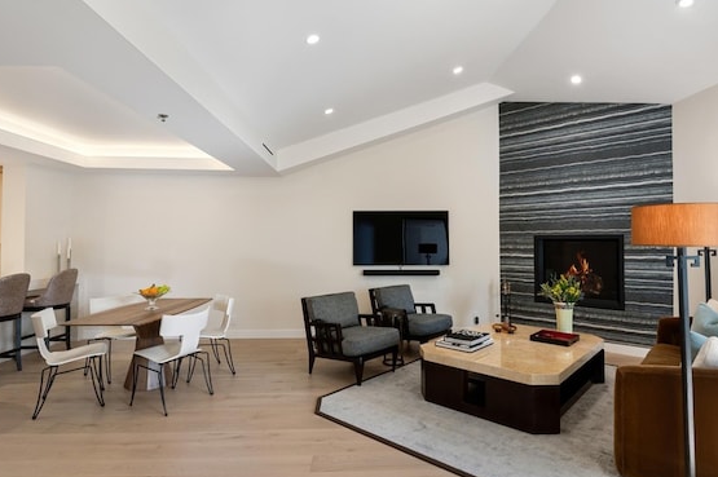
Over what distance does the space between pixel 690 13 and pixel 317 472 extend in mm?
4588

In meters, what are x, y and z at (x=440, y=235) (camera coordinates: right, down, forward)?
(1.20, -0.03, 5.54)

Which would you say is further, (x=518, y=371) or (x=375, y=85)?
(x=375, y=85)

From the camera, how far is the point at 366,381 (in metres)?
3.79

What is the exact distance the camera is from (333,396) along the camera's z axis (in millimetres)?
3420

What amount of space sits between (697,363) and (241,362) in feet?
13.5

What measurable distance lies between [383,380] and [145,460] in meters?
2.10

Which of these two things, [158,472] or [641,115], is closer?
[158,472]

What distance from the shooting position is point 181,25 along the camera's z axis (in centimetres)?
252

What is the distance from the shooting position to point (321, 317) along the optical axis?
4.12 metres

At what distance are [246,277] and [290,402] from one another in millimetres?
2766

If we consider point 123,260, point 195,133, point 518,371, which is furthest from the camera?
point 123,260

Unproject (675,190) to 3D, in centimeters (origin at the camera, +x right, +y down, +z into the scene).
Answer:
(380, -57, 443)

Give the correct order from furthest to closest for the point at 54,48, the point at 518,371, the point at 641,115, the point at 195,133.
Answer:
the point at 641,115 → the point at 195,133 → the point at 518,371 → the point at 54,48

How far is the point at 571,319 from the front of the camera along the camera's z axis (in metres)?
3.88

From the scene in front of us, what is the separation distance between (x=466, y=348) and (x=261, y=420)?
1772mm

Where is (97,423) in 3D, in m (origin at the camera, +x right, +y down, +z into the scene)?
(-2.01, 1.43, 3.00)

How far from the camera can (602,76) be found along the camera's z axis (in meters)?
4.26

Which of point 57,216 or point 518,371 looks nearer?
point 518,371

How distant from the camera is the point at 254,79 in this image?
3.39m

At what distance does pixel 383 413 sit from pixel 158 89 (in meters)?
2.97

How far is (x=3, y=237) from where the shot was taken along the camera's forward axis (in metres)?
4.99

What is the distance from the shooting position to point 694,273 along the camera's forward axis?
415 centimetres
